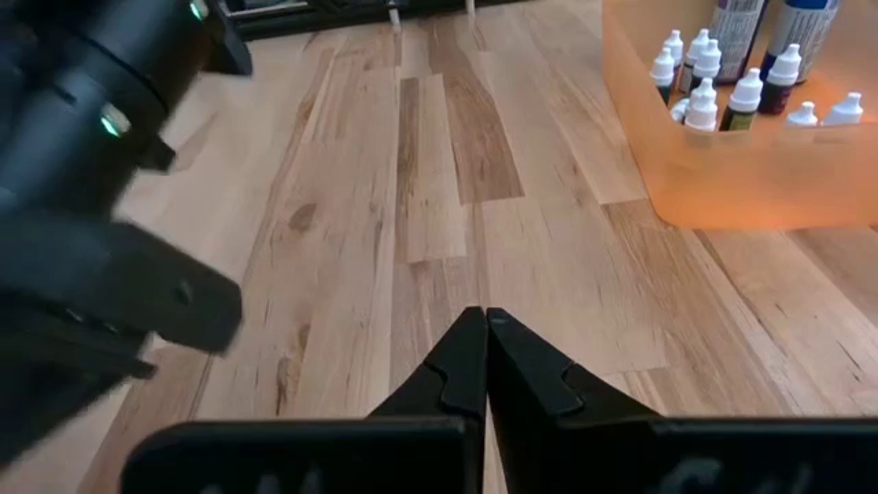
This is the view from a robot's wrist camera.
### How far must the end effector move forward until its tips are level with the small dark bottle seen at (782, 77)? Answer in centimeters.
24.5 cm.

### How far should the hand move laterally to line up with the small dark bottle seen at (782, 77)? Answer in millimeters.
Right 235 mm.

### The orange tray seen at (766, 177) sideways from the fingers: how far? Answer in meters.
Right 0.160 m.

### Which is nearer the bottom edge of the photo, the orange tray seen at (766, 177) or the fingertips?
The fingertips.

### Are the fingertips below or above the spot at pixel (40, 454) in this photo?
Above.

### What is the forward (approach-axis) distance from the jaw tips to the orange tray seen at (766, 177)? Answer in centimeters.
13.4 cm.

